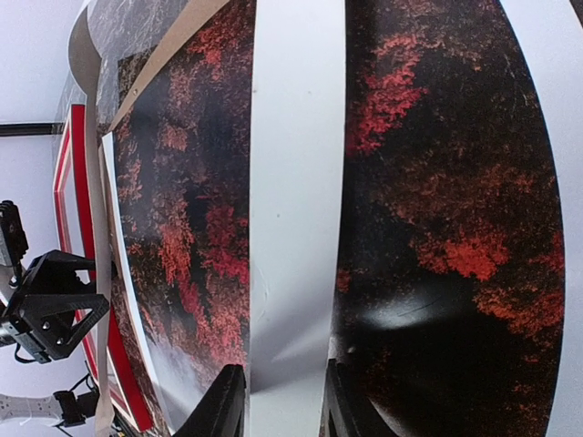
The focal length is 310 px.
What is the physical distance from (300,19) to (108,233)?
0.264m

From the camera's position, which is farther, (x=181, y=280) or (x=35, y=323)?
(x=35, y=323)

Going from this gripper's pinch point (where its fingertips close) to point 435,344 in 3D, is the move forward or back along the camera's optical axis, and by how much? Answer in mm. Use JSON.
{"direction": "back", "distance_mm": 21}

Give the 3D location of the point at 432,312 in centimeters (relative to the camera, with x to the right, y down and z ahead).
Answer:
(3.9, 2.4, 7.3)

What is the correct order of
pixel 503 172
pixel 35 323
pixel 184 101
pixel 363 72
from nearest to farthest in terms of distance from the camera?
pixel 503 172, pixel 363 72, pixel 184 101, pixel 35 323

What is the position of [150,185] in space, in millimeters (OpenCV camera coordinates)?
(-84, -22, 185)

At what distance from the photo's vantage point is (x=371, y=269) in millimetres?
85

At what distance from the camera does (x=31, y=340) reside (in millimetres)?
199

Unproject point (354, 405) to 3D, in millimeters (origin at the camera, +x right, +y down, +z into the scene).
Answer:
(18, 46, 66)

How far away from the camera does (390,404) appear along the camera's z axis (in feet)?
0.274

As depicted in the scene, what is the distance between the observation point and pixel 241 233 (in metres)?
0.125

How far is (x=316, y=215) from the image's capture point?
81 millimetres

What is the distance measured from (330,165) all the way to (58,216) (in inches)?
27.28

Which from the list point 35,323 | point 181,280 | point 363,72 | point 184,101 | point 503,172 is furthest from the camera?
point 35,323

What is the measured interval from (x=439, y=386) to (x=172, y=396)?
0.719 ft

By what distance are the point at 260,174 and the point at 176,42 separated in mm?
124

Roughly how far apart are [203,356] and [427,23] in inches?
7.24

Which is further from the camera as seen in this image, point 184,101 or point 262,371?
point 184,101

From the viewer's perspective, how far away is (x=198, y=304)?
0.522 feet

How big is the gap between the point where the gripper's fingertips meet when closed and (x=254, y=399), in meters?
0.012

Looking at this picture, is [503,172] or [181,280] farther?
[181,280]

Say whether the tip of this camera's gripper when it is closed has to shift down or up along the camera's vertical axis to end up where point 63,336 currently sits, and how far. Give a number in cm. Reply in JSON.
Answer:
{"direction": "down", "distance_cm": 5.3}

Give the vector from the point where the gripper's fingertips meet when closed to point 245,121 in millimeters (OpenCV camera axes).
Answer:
(-15, -90, 22)

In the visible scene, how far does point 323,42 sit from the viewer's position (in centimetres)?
7.7

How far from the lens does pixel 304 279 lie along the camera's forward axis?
83 mm

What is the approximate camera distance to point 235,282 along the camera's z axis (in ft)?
0.434

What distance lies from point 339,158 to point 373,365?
63 millimetres
